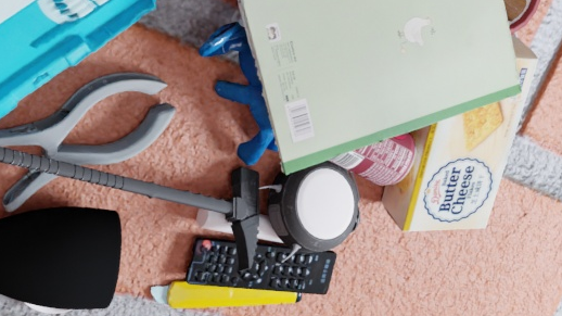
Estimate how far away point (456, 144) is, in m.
0.99
